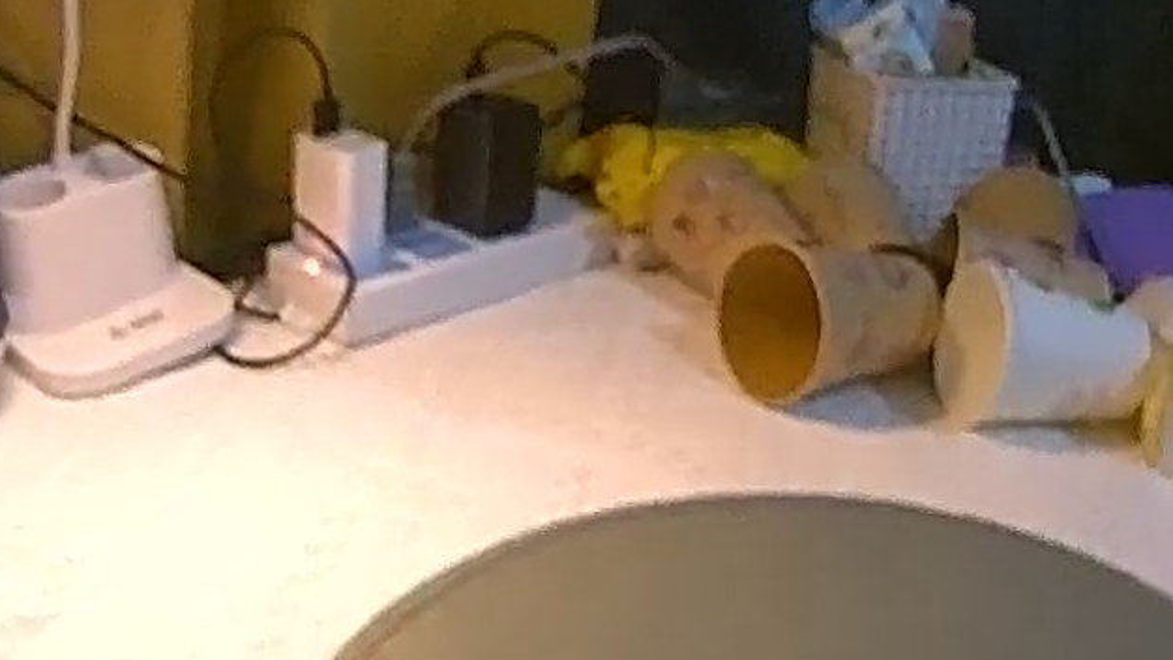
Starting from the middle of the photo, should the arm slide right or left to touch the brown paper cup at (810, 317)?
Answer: right
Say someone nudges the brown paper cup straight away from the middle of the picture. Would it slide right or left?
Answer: right
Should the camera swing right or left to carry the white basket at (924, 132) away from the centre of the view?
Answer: left
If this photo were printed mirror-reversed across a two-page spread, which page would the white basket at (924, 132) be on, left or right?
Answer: left
